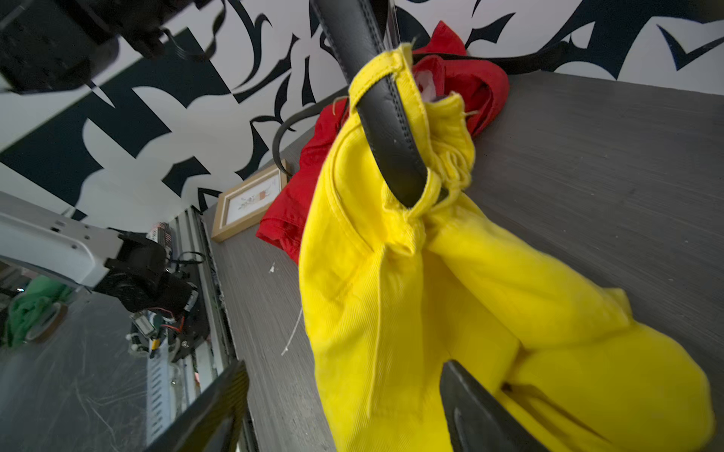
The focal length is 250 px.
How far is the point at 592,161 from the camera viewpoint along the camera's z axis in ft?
1.120

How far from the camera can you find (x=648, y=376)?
0.180m

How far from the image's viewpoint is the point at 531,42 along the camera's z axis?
0.479 metres

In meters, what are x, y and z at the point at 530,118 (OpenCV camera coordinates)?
(0.309, -0.174, 0.431)

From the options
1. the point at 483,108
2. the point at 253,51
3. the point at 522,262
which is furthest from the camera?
the point at 253,51

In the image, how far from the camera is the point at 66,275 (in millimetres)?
335

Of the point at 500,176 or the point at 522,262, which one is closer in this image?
the point at 522,262

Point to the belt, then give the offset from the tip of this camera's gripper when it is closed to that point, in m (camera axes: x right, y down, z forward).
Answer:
[388,129], offset (0.021, -0.101, 0.045)

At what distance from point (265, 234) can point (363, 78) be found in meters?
0.325

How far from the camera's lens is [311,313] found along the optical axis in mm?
186

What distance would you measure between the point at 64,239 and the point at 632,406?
0.589 metres

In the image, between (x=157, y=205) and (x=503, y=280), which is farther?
(x=157, y=205)

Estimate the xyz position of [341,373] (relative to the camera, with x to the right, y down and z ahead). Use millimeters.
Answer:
(-5, 95, 178)

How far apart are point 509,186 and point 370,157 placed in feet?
0.977

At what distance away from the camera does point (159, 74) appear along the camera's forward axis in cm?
53.6

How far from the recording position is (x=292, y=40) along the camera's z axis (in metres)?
0.614

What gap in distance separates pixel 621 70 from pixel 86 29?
66.5 cm

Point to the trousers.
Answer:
(430, 312)

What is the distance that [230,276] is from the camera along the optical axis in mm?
490
